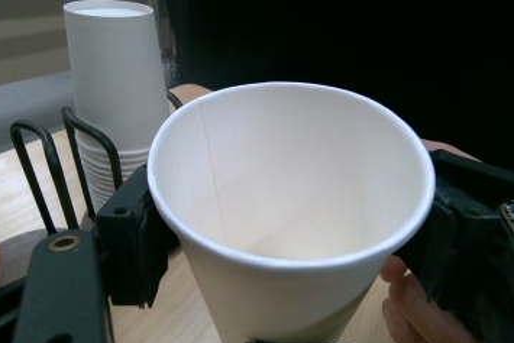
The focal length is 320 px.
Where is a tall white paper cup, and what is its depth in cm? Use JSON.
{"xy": [110, 26], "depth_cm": 18.4}
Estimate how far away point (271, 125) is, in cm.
11.8
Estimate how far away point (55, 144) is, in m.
0.414
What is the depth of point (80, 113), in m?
0.217
